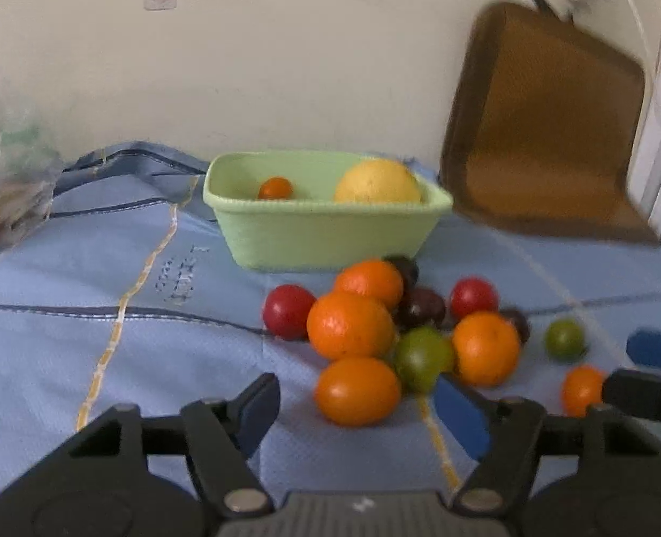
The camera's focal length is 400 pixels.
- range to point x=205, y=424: 3 inches
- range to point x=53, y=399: 6 inches
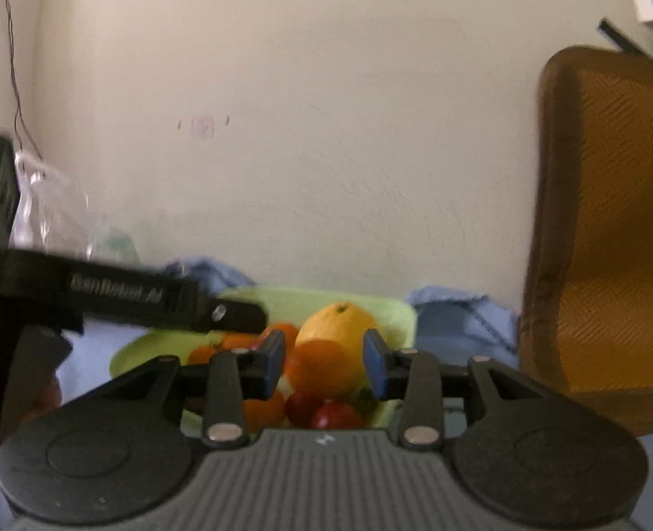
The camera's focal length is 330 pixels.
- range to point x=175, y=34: 12 inches
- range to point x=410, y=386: 3 inches
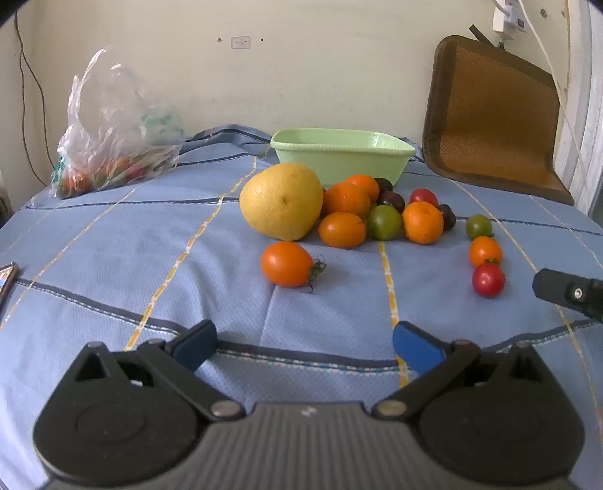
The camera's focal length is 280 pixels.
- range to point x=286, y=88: 17 inches
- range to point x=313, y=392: 5 inches
